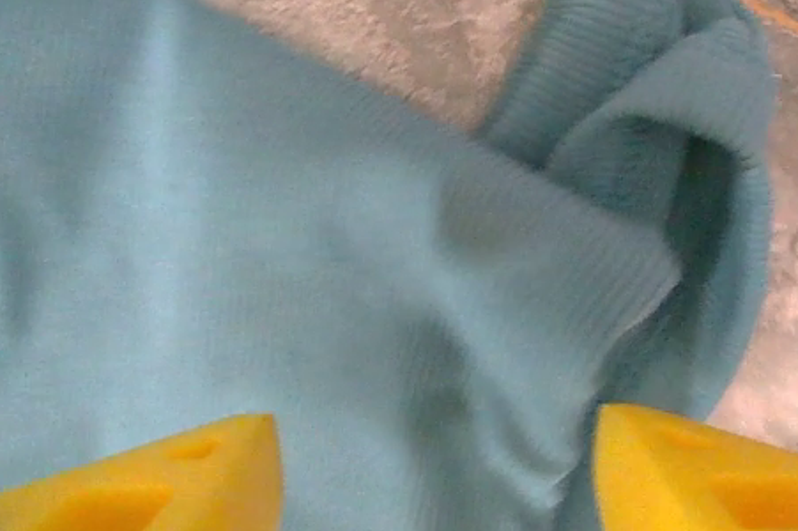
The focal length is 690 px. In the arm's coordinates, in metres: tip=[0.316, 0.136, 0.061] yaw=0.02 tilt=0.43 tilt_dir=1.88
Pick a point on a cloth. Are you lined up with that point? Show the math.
Cloth: at (147, 225)
Going straight down, the gripper lands at: (463, 359)
Error right in the picture ≈ -0.067 m
Error up in the picture ≈ 0.026 m
Picture right, in the arm's axes = (cos(yaw), sin(yaw)) = (cos(0.02), sin(0.02)) = (1.000, 0.020)
Picture up, in the arm's axes = (-sin(yaw), cos(yaw)) = (-0.020, 1.000)
Move = error right * picture right + error up * picture up = -0.067 * (1.000, 0.020) + 0.026 * (-0.020, 1.000) = (-0.068, 0.025) m
Goal = tip + move = (0.316, 0.136) + (-0.068, 0.025) = (0.248, 0.161) m
Distance to move = sqrt((-0.068)^2 + 0.025^2) = 0.072 m
Lined up (within 0.02 m)? 0.072 >= 0.02, so no
